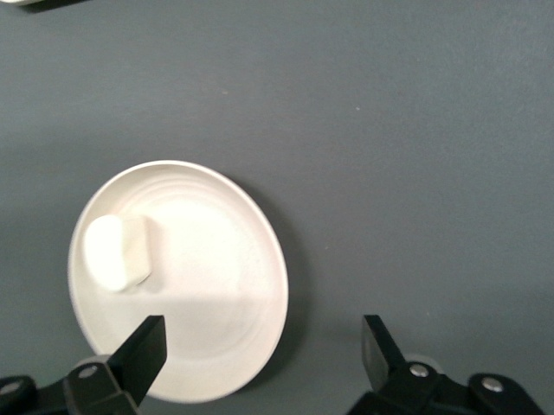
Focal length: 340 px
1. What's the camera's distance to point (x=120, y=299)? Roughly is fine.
0.30 m.
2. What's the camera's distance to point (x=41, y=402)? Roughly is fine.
0.10 m.
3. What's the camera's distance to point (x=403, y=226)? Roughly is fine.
0.25 m.
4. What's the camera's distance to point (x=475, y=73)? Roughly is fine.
0.23 m.
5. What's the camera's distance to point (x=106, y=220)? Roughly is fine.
0.27 m.
